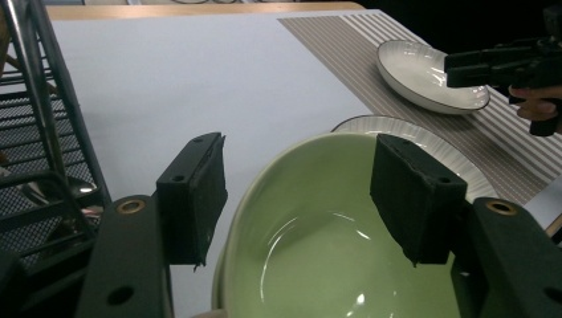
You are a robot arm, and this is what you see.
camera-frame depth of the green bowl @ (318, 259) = 173 mm
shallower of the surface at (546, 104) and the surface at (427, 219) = the surface at (427, 219)
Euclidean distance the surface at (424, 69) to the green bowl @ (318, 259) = 450 mm
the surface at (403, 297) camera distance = 163 mm
